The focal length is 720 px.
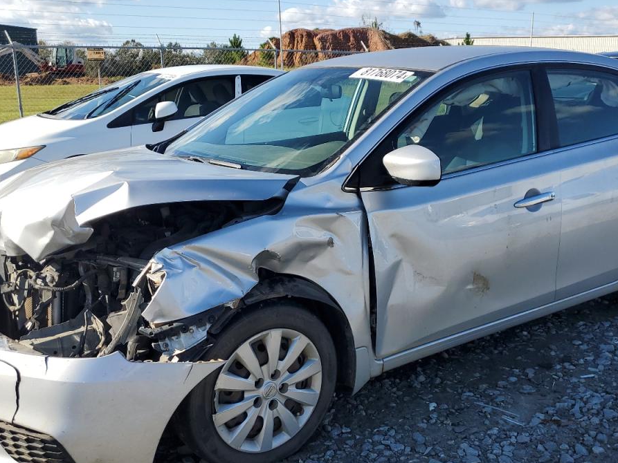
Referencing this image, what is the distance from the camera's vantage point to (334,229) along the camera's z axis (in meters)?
3.14

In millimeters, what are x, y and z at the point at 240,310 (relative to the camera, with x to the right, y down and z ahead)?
(-275, 320, 2902)

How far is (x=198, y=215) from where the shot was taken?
326cm

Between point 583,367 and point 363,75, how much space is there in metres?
2.10

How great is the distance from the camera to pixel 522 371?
4030 millimetres

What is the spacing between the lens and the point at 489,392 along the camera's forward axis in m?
3.79

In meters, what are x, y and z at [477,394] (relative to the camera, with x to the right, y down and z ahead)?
(0.90, 0.88, 3.77)

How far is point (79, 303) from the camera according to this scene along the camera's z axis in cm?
322

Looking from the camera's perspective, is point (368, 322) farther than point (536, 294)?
No

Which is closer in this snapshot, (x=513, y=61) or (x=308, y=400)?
(x=308, y=400)

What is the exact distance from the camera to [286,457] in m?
3.16

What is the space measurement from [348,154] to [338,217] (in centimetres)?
35

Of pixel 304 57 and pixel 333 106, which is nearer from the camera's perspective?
pixel 333 106

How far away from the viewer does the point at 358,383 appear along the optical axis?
3322mm

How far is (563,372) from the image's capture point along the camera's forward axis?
4.01 meters

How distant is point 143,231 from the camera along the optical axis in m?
3.27

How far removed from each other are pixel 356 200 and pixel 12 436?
1675mm

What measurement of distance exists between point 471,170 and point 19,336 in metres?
2.28

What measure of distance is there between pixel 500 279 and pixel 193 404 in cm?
174

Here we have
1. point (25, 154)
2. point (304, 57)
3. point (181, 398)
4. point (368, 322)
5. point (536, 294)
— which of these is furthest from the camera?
point (304, 57)

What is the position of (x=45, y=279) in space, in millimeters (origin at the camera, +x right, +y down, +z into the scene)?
(-1149, 211, 3199)

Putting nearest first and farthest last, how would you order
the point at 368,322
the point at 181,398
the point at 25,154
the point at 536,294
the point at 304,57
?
the point at 181,398 < the point at 368,322 < the point at 536,294 < the point at 25,154 < the point at 304,57

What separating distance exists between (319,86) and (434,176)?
1.23 m
